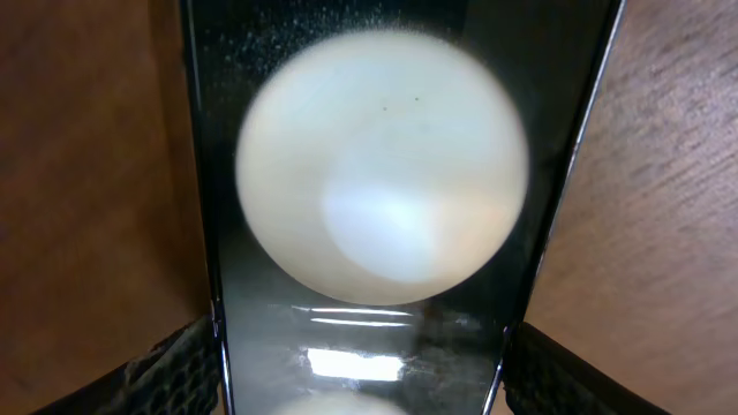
Does the phone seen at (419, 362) lie on the left-hand or right-hand side of the gripper?
Right.
Guess how far the phone is from the lens. [centimeters]
8.9 centimetres.
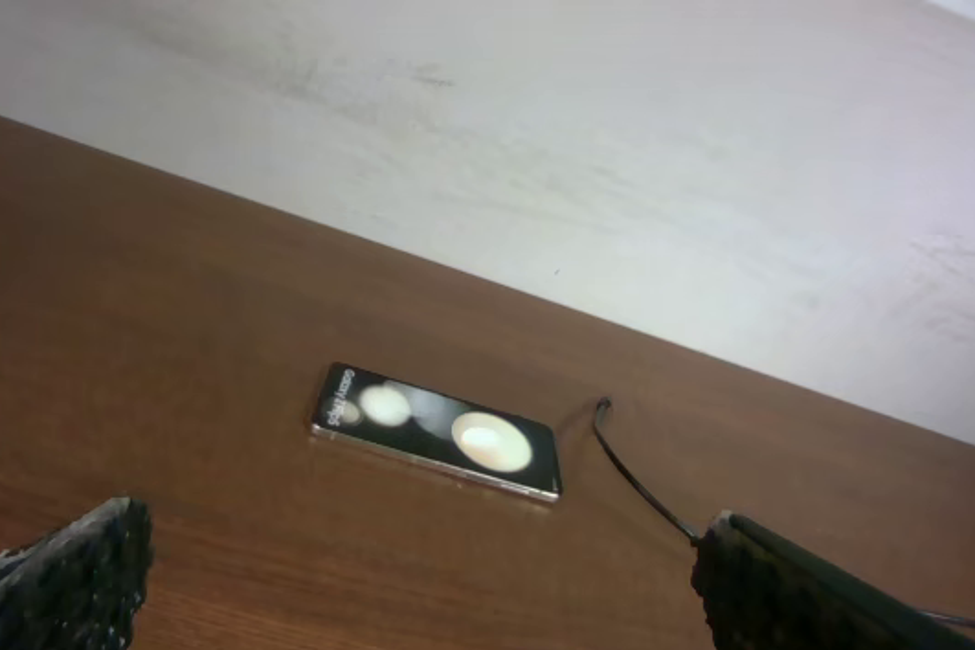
Does the phone lie on the left-hand or right-hand side of the gripper?
Right.
Guess how far the phone is from the lens. [centimeters]
39.3 centimetres.
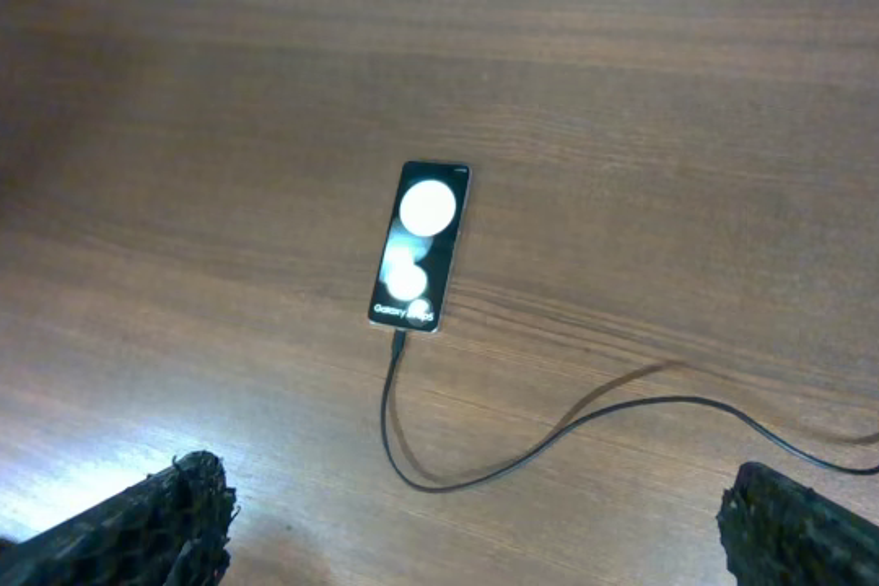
Does the phone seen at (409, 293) lie on the left-hand or right-hand side of the gripper?
Left.
Guess how far the phone is from the lens. [centimeters]
49.6 centimetres.
